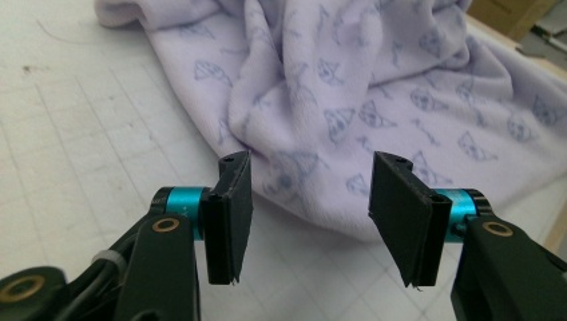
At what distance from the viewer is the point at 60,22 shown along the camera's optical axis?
7.99 inches

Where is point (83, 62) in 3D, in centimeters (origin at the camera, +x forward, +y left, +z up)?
(18.3, 12.7, 6.2)

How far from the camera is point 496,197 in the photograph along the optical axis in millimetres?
186

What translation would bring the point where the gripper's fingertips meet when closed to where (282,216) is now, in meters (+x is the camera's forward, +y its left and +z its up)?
(0.035, 0.011, -0.022)

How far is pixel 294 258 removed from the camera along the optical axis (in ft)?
0.439

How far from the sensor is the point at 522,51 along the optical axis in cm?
42.8

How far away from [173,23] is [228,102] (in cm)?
8.7

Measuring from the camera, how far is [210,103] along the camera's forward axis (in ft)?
0.556

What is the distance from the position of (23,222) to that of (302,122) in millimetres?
124

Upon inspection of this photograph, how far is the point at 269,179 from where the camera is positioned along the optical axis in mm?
122

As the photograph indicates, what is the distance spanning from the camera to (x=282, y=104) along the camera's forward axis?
15.5cm

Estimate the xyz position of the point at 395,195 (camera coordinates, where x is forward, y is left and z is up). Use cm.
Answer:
(8.7, -3.4, -1.1)

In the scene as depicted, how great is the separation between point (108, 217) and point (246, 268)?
0.064 m

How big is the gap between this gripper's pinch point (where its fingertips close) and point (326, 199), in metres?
0.018

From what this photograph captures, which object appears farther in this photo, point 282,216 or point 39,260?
point 282,216

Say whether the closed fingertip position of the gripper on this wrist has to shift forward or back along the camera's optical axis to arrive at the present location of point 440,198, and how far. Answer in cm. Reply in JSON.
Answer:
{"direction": "back", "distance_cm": 4.0}

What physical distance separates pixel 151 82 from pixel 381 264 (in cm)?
17.2

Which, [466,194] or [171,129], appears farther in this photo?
[171,129]

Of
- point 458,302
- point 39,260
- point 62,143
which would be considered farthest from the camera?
point 62,143

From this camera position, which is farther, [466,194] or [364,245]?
[364,245]

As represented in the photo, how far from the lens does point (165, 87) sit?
0.185 meters

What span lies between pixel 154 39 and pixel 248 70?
3.17 inches

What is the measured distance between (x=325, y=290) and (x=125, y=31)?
0.222m

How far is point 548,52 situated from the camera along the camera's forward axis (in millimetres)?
2235

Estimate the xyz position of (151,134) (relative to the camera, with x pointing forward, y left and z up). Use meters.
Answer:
(0.159, 0.072, 0.014)

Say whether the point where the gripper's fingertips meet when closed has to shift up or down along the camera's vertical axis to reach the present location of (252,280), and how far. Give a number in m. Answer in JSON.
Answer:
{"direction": "down", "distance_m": 0.045}

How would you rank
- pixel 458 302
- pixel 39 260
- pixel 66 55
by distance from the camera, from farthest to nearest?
1. pixel 66 55
2. pixel 39 260
3. pixel 458 302
